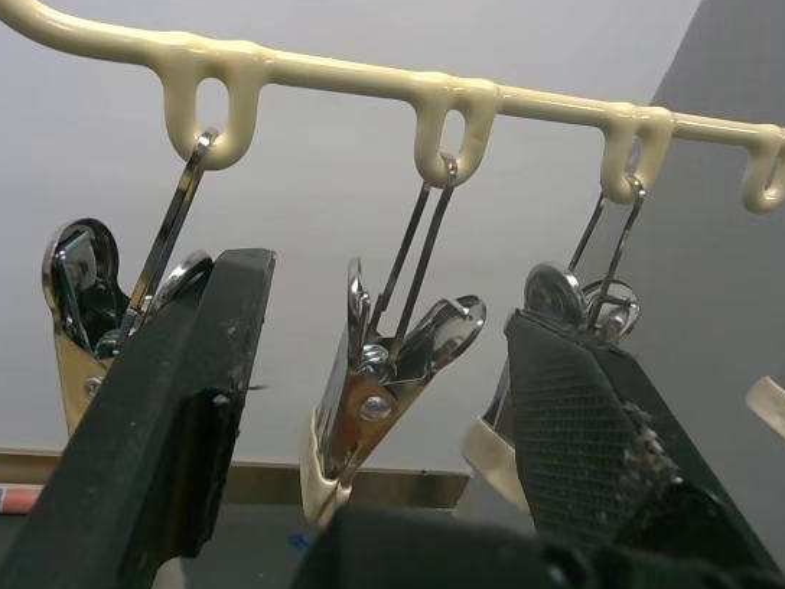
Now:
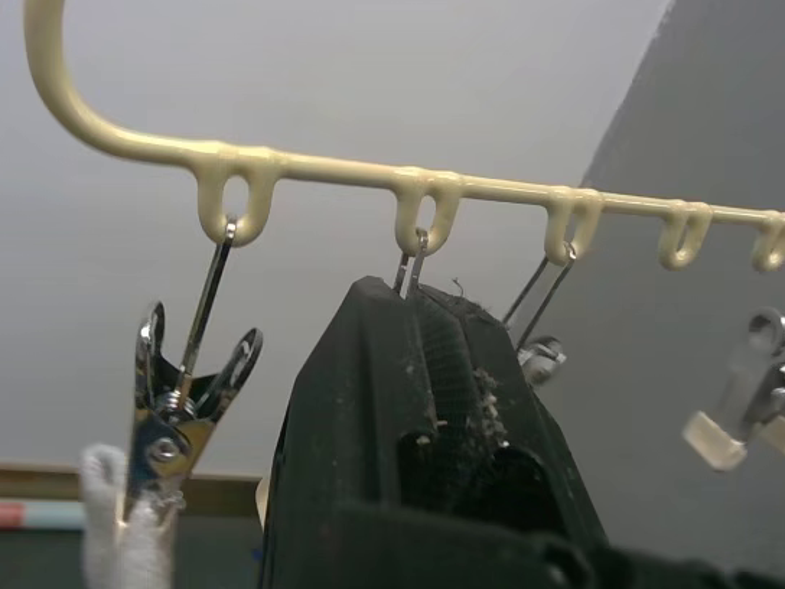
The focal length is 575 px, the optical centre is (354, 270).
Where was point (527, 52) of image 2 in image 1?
[565, 21]
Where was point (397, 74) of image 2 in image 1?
[428, 49]
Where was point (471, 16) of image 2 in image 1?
out of view
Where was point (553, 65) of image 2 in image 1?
[593, 34]
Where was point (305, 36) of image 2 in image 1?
[332, 14]
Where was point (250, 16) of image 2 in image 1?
out of view
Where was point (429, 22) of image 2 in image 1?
out of view
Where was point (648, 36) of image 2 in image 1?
out of view
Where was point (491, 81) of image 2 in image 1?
[527, 53]
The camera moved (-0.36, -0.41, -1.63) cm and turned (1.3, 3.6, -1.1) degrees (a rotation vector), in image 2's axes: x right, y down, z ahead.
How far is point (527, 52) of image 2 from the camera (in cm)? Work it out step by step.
Match in image 1: (565, 21)
Lens distortion: small
Without the rotation = (565, 21) rotated by (-1.3, -3.6, 1.1) degrees = (528, 45)
Parallax in y = 45 - 52 = -7 px, too small to triangulate
Depth by eye ≈ 75.5 cm
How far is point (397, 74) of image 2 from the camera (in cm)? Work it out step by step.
Match in image 1: (428, 49)
Lens distortion: small
Without the rotation = (428, 49) rotated by (-1.3, -3.6, 1.1) degrees = (395, 66)
Parallax in y = 66 - 74 = -8 px, too small to triangulate
Depth by eye ≈ 72.6 cm
